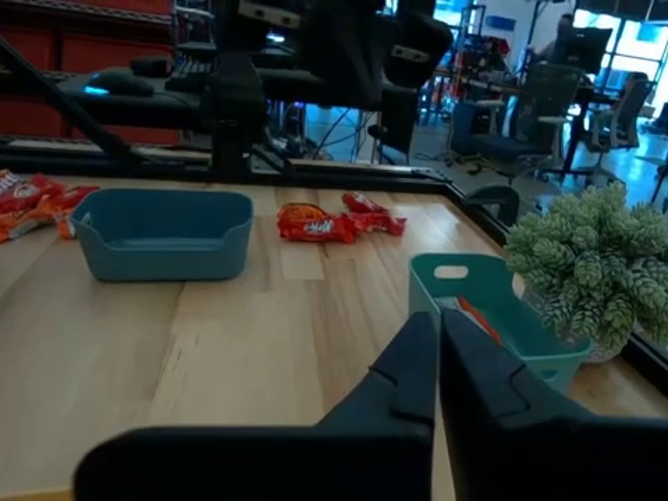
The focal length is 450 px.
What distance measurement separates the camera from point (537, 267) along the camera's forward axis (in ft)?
1.117

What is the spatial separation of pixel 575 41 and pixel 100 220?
3767 millimetres

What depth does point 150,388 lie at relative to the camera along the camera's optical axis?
0.313 m

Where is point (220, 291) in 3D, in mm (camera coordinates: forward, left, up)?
(433, 104, -38)

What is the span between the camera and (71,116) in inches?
26.05

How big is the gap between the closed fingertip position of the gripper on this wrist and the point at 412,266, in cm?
28.4

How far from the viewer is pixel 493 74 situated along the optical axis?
3903mm

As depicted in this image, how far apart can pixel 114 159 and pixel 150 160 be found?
0.048 metres

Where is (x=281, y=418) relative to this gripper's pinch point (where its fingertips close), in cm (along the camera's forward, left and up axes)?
(18.8, 5.5, -8.9)

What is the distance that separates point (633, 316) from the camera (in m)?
0.300

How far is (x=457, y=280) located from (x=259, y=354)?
185 millimetres

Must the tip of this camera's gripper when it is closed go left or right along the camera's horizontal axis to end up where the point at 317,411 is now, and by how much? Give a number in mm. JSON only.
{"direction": "left", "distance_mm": 32}

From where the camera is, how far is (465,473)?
7.3 cm

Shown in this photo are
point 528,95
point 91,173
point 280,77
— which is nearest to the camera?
point 91,173

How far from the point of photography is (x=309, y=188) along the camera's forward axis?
29.23 inches

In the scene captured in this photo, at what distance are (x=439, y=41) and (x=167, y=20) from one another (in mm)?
2469

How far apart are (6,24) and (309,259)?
103.95 inches

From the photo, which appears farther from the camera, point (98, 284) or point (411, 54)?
point (98, 284)

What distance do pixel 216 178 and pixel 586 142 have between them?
4.001 meters

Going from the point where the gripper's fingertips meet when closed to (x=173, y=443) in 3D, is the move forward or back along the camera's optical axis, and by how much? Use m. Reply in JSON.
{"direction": "back", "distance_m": 0.071}

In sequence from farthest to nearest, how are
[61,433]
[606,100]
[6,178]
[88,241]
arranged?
[606,100] → [6,178] → [88,241] → [61,433]

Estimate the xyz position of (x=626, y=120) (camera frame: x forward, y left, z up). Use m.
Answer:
(3.680, -2.550, 1.137)

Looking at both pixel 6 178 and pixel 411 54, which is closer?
pixel 411 54

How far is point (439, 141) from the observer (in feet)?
12.920

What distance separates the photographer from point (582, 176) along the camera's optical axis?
12.862ft

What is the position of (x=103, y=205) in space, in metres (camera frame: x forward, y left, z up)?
(0.477, 0.228, 0.045)

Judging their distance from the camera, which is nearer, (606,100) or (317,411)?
(317,411)
